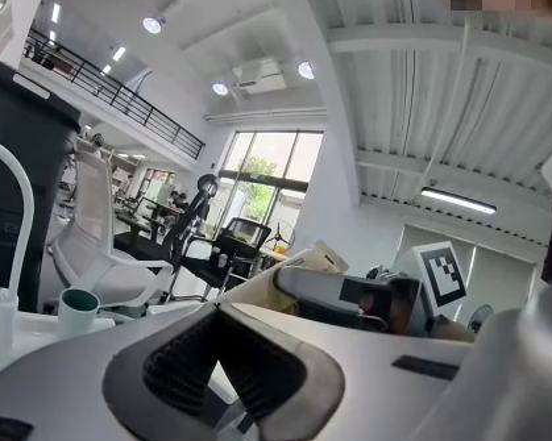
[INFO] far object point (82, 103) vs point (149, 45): point (149, 45)
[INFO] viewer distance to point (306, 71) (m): 3.73
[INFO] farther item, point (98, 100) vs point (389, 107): point (98, 100)
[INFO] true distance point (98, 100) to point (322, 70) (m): 4.78
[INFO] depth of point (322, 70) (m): 1.42
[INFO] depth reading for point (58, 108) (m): 0.31
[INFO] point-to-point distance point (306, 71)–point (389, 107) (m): 2.84
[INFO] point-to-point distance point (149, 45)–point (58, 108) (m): 5.68
